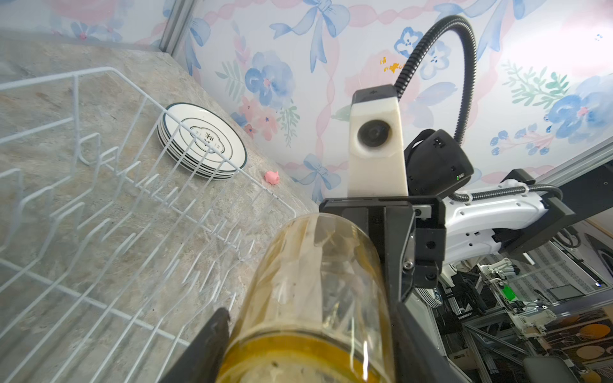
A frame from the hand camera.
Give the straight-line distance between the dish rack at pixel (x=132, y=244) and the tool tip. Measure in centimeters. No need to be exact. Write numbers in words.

thirty centimetres

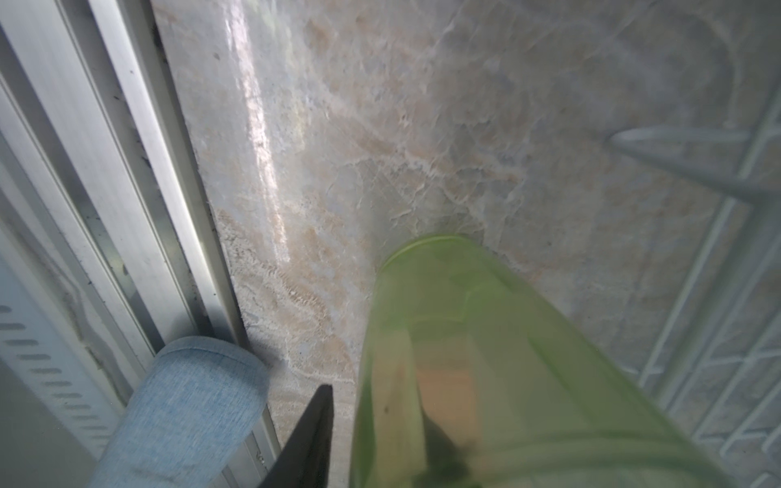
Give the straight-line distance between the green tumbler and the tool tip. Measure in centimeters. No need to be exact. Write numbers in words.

four centimetres

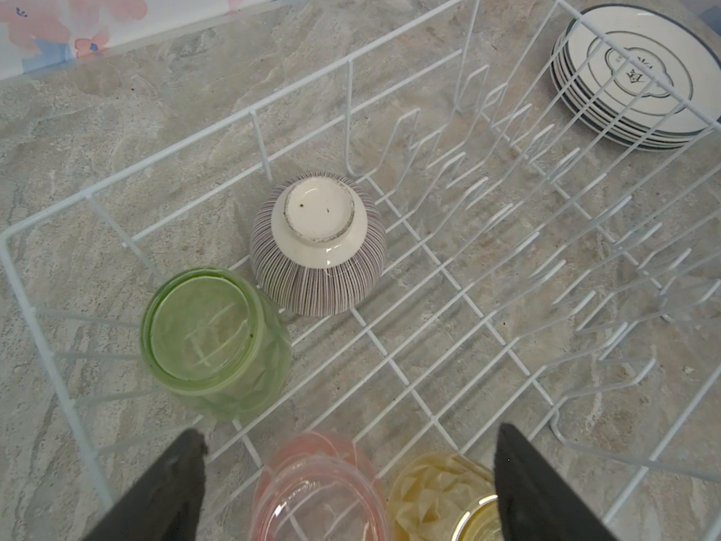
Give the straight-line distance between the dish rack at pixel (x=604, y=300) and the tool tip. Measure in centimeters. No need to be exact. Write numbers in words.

thirty-five centimetres

